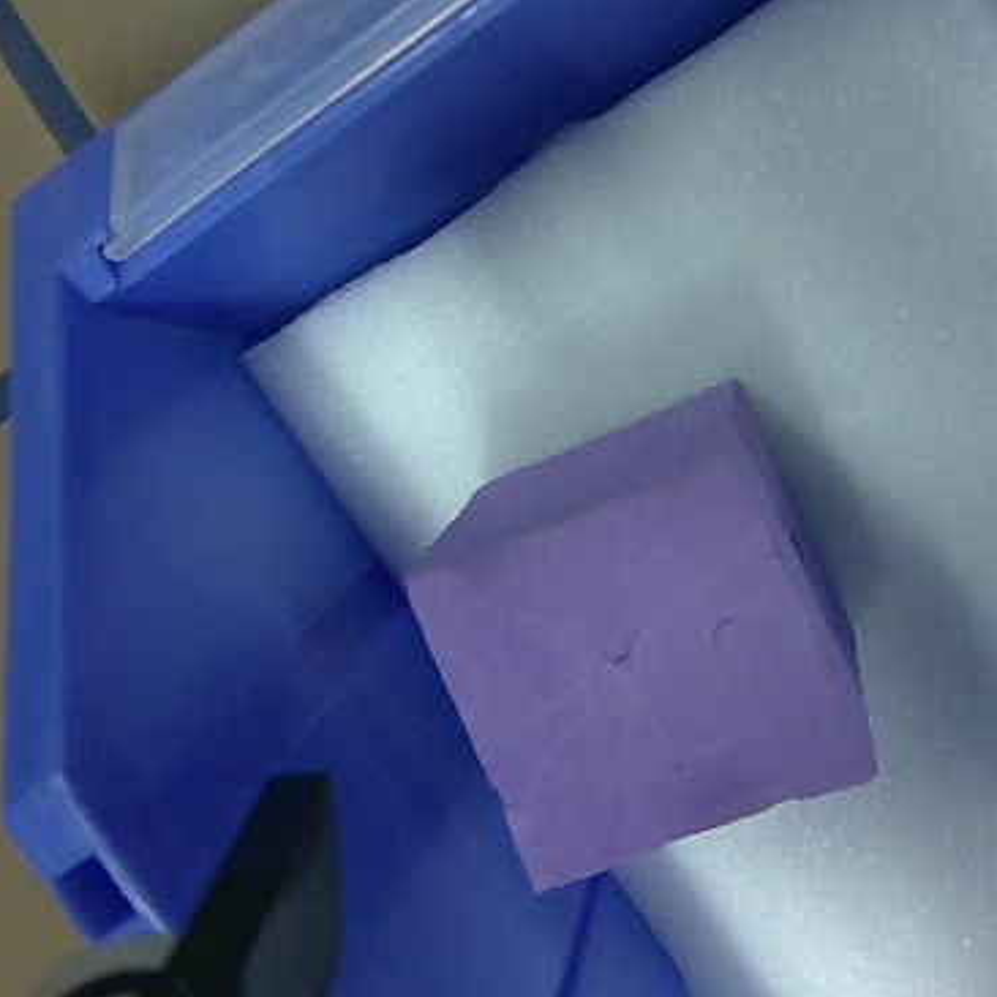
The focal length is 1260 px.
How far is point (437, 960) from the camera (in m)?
0.215
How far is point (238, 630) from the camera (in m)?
0.219
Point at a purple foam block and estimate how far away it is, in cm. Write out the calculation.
Location: (644, 633)
Opposite edges: (463, 723), (819, 572)
Size in the image = sqrt((819 - 463)^2 + (723 - 572)^2) = 387 px
True size ≈ 6.3 cm
Depth = focal length * true size / size in the image = 1260 * 6.3 / 387 = 20.5 cm
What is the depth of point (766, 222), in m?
0.251
